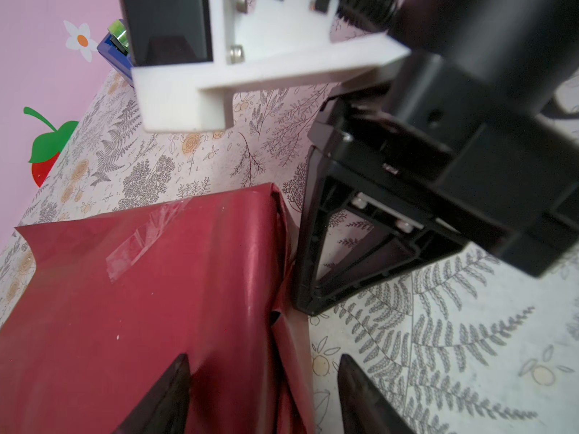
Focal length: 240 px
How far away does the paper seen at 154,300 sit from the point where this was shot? 11.2 cm
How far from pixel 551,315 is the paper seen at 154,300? 18.9 cm
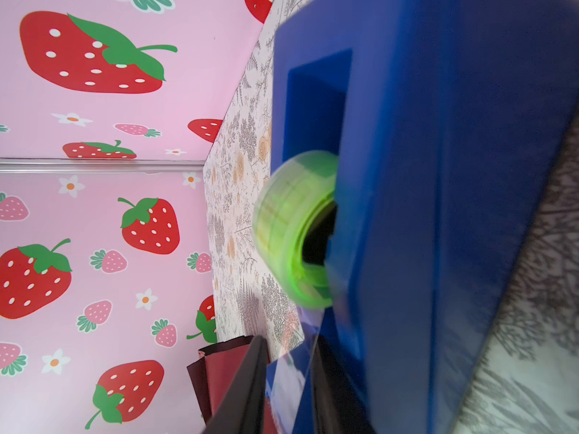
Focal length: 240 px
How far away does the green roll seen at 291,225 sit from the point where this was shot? 6.1 cm
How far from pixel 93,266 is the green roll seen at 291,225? 92.0 cm
